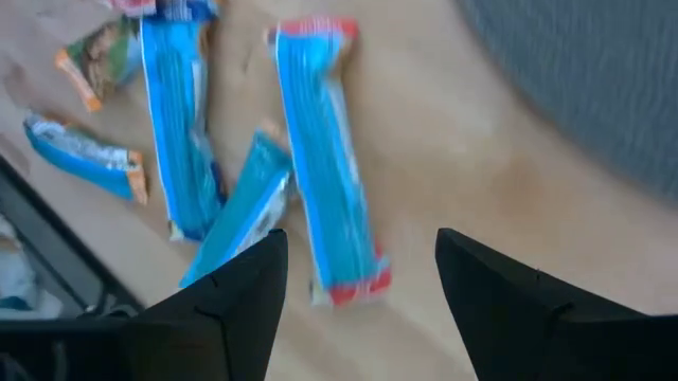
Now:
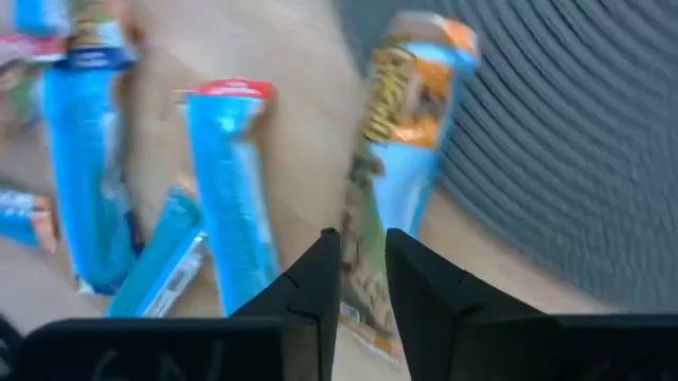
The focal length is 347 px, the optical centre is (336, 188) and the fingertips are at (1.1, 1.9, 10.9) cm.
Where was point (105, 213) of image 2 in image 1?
[194, 160]
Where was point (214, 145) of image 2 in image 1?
[302, 84]
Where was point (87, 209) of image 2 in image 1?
[179, 156]
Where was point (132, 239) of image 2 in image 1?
[218, 189]
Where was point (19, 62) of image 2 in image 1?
[114, 24]
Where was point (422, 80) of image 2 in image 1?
out of view
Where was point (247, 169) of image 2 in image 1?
[334, 108]
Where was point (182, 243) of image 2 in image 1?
[268, 187]
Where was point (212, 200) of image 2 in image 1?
[301, 139]
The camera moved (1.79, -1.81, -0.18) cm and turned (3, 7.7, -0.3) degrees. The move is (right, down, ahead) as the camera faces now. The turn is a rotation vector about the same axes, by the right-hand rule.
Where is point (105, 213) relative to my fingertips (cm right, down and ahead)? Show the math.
In image 1: (194, 160)
Lens distortion: small
Corrected for the turn = (194, 160) rotated by (-3, -7.7, 0.3) degrees = (137, 176)
Shift in y = 176 - 213 = -37 px
Pixels from centre = 176 - 188 = -12 px
Depth = (focal length * move down - pixels from centre * move ahead) / shift = (347 * (-1.81) - (-12) * (-0.18)) / (-37) = (-628.07 - 2.16) / (-37) = -630.23 / (-37) = 17.0 cm
Right of the camera = (x - centre x) * depth / focal length = (105 - 336) * 17.0 / 347 = -11.3 cm
Down from the camera = (y - centre y) * depth / focal length = (213 - 188) * 17.0 / 347 = 1.2 cm
Offset = (right, down, depth) - fingertips = (-11.3, 1.2, 17.0) - (1.1, 1.9, 10.9) = (-12.4, -0.7, 6.1) cm
Would closing now pinch that exact spot? no
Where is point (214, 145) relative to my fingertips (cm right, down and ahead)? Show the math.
In image 1: (302, 84)
Lens distortion: small
Corrected for the turn = (302, 84) rotated by (-3, -7.7, 0.3) degrees = (255, 101)
Shift in y = 101 - 145 = -44 px
Pixels from centre = 101 - 188 = -87 px
Depth = (focal length * move down - pixels from centre * move ahead) / shift = (347 * (-1.81) - (-87) * (-0.18)) / (-44) = (-628.07 - 15.66) / (-44) = -643.73 / (-44) = 14.6 cm
Right of the camera = (x - centre x) * depth / focal length = (214 - 336) * 14.6 / 347 = -5.1 cm
Down from the camera = (y - centre y) * depth / focal length = (145 - 188) * 14.6 / 347 = -1.8 cm
Offset = (right, down, depth) - fingertips = (-5.1, -1.8, 14.6) - (1.1, 1.9, 10.9) = (-6.2, -3.7, 3.7) cm
Would closing now pinch that exact spot? no
